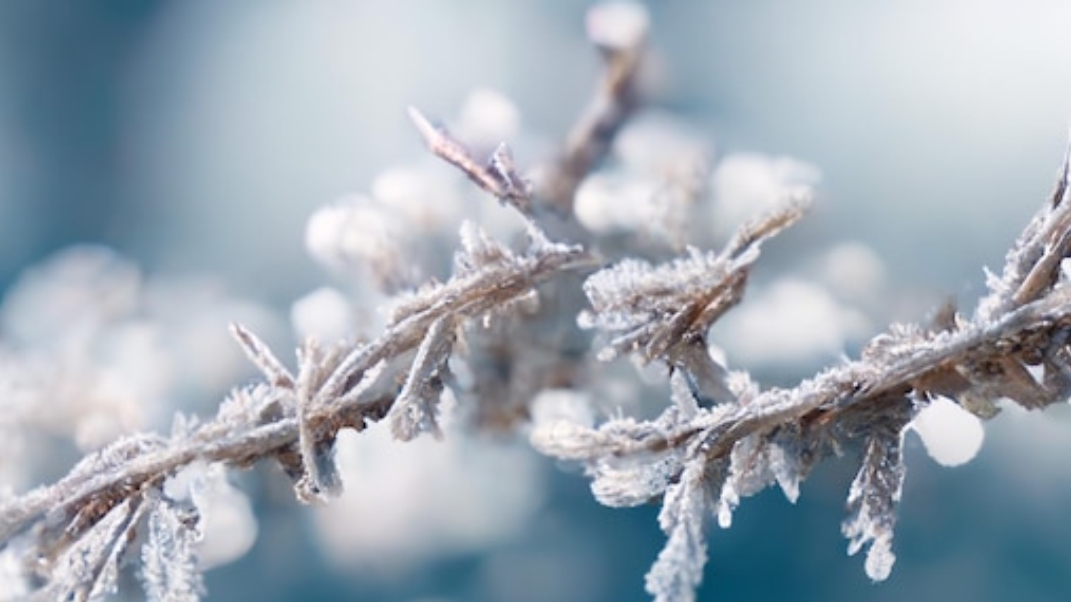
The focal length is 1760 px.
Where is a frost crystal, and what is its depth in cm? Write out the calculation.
Pixel: (875, 501)
Endpoints: (869, 575), (884, 427)
Apparent size = sqrt((884 - 869)**2 + (575 - 427)**2) = 149 px
Actual size ~ 1.3 cm
Distance from the camera = focal length * actual size / apparent size = 1760 * 1.3 / 149 = 15.4 cm
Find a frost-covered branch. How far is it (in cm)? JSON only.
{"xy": [243, 436], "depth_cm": 17.4}
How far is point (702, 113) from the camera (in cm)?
17.6
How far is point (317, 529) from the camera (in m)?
0.187
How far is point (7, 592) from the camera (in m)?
0.187
